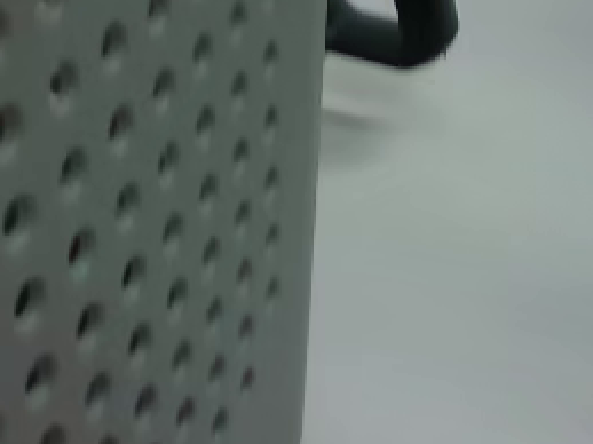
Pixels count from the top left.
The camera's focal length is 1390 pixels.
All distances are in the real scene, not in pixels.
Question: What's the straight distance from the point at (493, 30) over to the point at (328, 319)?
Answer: 155 mm

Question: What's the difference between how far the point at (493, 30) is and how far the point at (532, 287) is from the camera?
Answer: 112 mm

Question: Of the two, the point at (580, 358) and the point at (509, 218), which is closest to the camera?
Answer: the point at (580, 358)

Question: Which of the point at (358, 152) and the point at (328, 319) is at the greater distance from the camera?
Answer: the point at (358, 152)

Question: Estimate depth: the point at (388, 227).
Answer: 337 mm

